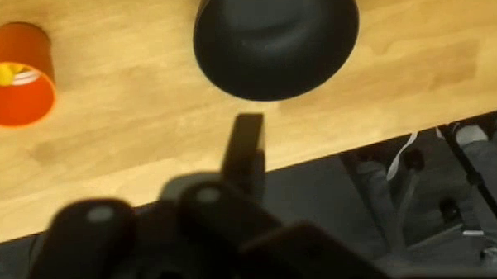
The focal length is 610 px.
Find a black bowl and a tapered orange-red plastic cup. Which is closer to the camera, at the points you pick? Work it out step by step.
Black bowl: pixel (276, 27), depth ≈ 67.5 cm
Tapered orange-red plastic cup: pixel (11, 106), depth ≈ 58.2 cm
Comparison: 58.2 < 67.5
Closer to the camera: tapered orange-red plastic cup
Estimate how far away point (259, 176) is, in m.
0.137
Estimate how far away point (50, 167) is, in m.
0.726
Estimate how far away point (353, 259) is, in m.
0.091
